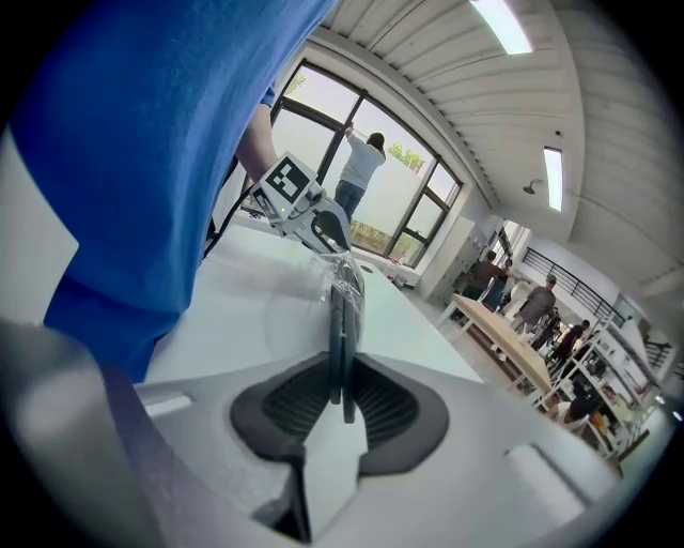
### What's the camera's distance to pixel (464,158), in m? Number only.
1.88

### What's the camera's distance to pixel (375,255), in m? Number only.
2.72

### What's the camera's distance to pixel (428,187), in m? Number only.
2.38

### What's the camera's distance to pixel (400,155), in m? Number only.
2.04

### What's the camera's distance to pixel (468,180), in m? Number only.
2.25

### What's the camera's distance to pixel (344,135), in m? Number only.
1.69

### how about pixel (347,142), is it farther than 3 m from the camera
(Y/N)
N

